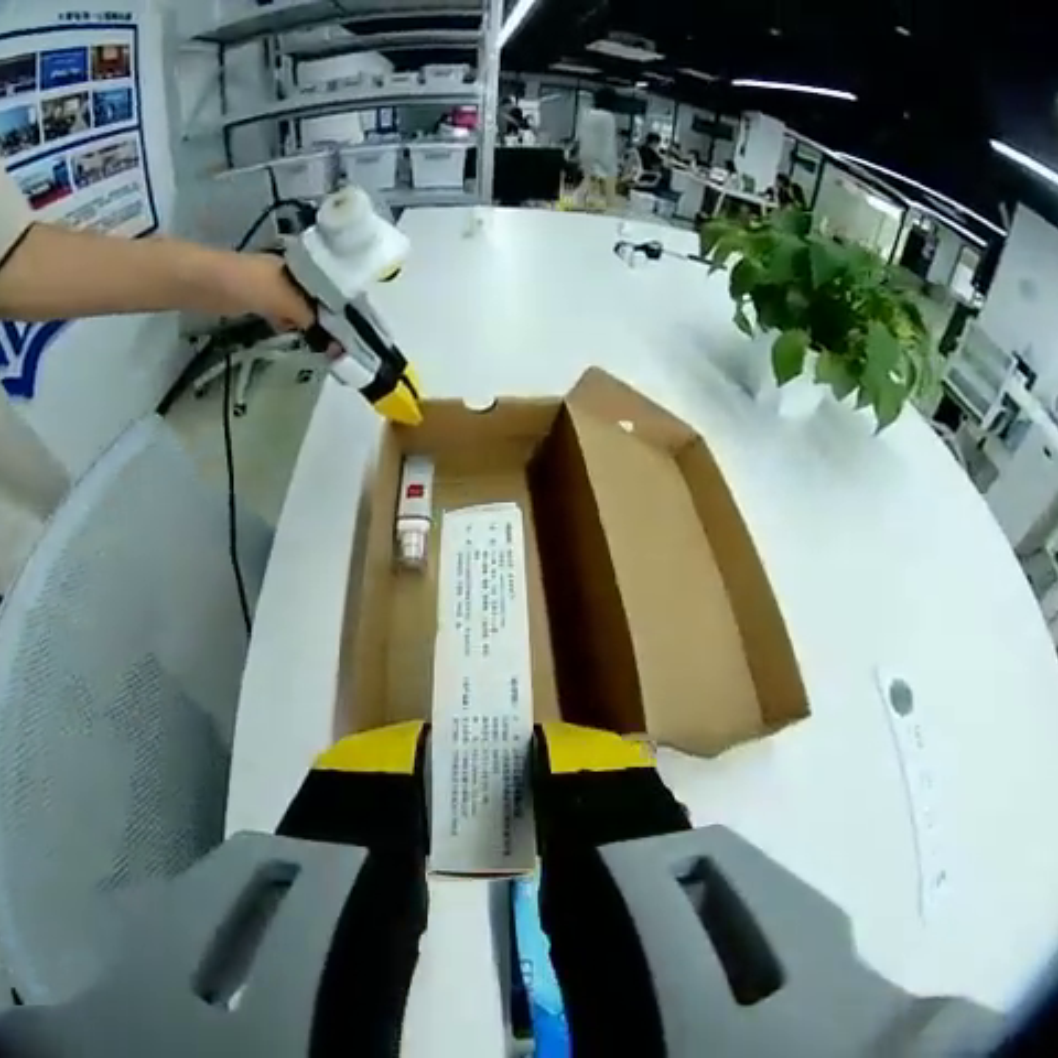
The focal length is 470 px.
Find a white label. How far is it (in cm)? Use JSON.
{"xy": [483, 695], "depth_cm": 11.8}
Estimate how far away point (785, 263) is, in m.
0.393
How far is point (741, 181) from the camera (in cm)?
410.6
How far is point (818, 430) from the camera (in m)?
0.557
